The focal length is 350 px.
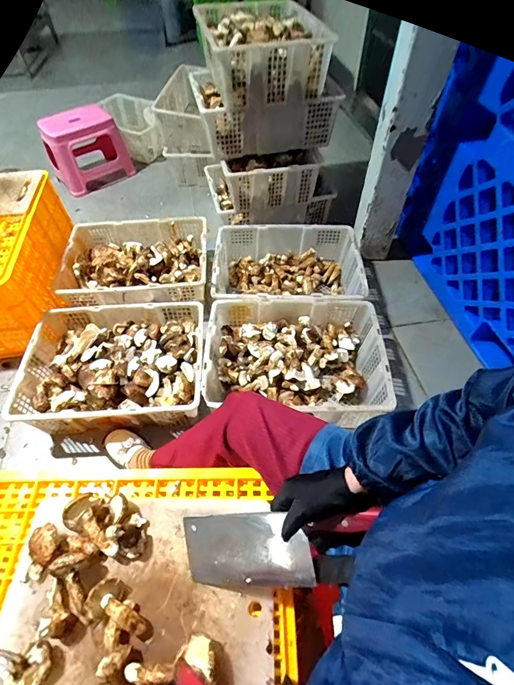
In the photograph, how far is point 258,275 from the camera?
48.58 inches

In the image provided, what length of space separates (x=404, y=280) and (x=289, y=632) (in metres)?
1.065

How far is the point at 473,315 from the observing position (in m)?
1.030

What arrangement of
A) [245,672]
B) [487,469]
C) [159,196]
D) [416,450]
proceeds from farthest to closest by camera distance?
[159,196], [245,672], [416,450], [487,469]

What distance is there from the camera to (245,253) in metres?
1.308

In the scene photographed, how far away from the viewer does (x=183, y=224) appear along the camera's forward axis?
1252 mm

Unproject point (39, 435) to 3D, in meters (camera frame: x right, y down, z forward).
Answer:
(-0.592, 0.253, 0.954)

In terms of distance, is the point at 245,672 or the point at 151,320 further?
the point at 151,320

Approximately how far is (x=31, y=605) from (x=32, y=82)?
2.725 metres

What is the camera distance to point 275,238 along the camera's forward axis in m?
1.247

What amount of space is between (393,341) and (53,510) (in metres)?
0.983

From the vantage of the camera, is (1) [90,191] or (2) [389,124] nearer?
(2) [389,124]

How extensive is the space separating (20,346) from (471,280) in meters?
1.374

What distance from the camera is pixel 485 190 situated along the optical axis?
2.990 ft

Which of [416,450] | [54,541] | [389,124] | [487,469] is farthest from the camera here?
[389,124]

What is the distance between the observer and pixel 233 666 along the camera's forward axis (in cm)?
45.9

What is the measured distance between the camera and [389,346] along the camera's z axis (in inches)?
43.39

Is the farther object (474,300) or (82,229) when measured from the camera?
(82,229)

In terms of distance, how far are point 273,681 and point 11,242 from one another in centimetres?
112.7

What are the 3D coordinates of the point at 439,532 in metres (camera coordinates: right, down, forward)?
(0.126, 0.131, 0.242)

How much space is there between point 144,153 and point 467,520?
75.19 inches

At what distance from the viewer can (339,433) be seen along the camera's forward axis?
561mm

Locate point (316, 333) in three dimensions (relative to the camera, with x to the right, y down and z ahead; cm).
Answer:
(17.4, -2.6, 101.3)
